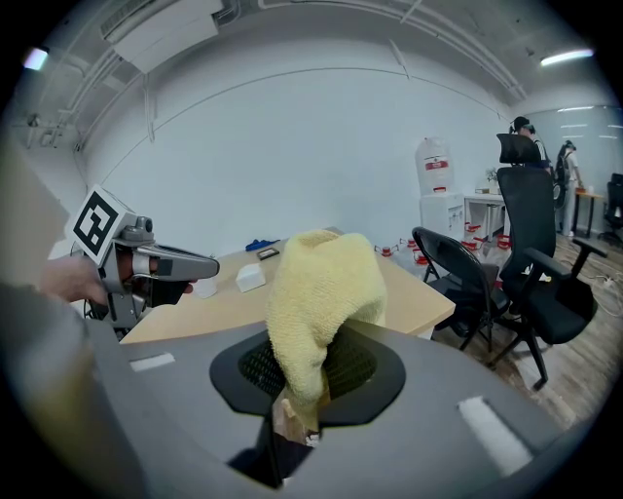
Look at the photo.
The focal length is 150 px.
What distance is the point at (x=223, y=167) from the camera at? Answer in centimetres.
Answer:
96.3 cm
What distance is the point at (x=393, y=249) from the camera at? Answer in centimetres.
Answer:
107.2 cm
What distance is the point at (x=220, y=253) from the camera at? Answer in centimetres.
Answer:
112.0 cm
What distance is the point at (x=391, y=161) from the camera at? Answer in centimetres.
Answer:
105.7 cm
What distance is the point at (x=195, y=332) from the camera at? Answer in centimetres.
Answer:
30.2 cm
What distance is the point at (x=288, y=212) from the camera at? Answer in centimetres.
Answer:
110.6 cm
